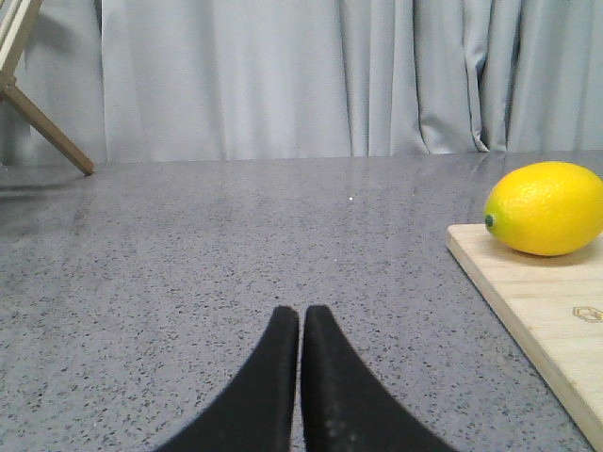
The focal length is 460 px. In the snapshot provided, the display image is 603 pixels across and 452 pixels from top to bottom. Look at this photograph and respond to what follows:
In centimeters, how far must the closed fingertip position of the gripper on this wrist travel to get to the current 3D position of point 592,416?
15.7

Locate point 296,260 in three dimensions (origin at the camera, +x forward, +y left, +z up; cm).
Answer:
(38.0, 0.5, -4.4)

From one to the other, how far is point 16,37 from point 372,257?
45.8 cm

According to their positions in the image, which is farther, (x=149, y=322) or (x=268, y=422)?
(x=149, y=322)

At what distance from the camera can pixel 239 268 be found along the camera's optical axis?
36.9 centimetres

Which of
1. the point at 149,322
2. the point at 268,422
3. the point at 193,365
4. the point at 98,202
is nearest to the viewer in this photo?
the point at 268,422

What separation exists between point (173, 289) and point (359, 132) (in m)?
0.444

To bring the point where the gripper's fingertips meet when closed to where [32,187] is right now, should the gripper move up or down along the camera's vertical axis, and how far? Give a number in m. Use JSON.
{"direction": "up", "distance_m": 0.058}

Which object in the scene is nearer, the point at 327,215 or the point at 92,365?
the point at 92,365

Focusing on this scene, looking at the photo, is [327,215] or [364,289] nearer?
[364,289]

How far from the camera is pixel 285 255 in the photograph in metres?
0.390

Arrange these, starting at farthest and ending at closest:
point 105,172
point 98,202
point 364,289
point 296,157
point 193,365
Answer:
1. point 296,157
2. point 105,172
3. point 98,202
4. point 364,289
5. point 193,365

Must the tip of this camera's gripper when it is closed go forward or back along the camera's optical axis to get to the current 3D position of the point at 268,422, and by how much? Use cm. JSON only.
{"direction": "back", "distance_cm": 4.9}

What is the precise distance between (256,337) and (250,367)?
20.7cm

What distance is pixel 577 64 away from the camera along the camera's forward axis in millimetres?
687

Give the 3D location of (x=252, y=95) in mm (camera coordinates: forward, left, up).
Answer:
(695, 75, 167)

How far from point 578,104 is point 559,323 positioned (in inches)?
22.37

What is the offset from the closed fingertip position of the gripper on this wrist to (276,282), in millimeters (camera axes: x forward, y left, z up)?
(229, 19, -24)

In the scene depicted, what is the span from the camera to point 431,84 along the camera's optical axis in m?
0.675

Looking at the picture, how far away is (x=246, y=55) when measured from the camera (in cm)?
67.8

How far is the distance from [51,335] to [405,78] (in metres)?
0.548

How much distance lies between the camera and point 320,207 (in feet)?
1.641

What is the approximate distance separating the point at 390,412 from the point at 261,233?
0.371 m

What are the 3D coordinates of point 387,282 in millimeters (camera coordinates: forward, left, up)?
(340, -63, -56)

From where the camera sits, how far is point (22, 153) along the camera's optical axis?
716 mm

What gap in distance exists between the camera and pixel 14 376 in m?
0.258

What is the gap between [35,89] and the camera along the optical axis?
67.4 centimetres
